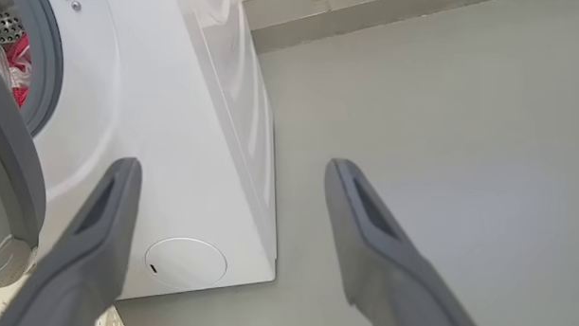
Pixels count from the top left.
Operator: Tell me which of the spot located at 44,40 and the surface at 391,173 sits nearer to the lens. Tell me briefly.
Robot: The spot located at 44,40, by the look of it.
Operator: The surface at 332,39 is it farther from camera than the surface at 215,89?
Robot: Yep
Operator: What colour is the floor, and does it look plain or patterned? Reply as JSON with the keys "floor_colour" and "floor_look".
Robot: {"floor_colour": "grey", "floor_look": "plain"}
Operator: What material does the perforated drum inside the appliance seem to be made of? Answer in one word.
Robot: Metal
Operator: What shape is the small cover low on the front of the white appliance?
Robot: The small cover is round.
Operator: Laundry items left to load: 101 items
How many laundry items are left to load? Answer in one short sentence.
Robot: There are 101 items left to load.
